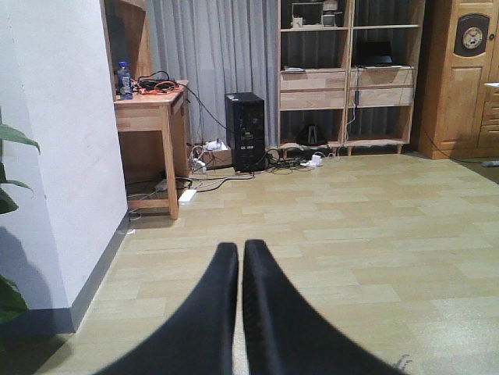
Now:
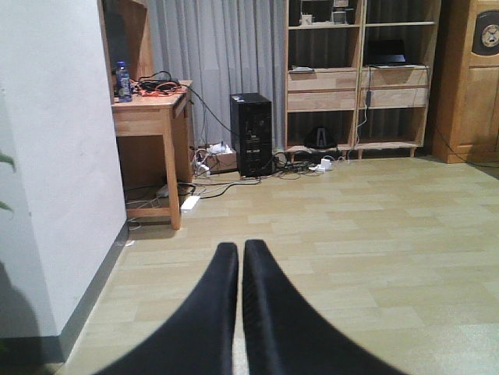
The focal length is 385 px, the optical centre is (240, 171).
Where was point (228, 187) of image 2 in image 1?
[224, 181]
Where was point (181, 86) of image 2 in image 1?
[178, 85]
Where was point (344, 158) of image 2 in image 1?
[334, 155]
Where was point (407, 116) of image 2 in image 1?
[394, 115]
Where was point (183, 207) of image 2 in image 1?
[181, 199]
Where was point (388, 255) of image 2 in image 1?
[371, 240]
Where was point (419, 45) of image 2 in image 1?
[405, 47]
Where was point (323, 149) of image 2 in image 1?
[315, 146]
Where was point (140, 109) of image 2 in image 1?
[140, 106]
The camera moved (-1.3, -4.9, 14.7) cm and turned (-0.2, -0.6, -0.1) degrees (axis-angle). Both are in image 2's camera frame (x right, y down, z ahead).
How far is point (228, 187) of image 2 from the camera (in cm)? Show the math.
Same point in image 1: (224, 181)
Lens distortion: small
Corrected for the turn = (224, 181) rotated by (0.2, 0.6, 0.1) degrees = (228, 180)
Parallax in y = 180 - 187 = -7 px, too small to triangulate
Depth by eye ≈ 288.2 cm
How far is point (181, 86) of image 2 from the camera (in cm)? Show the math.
Same point in image 1: (178, 85)
Lens distortion: small
Corrected for the turn = (178, 85) rotated by (0.2, 0.6, 0.1) degrees = (182, 84)
Parallax in y = 84 - 86 = -2 px, too small to triangulate
Depth by eye ≈ 260.1 cm
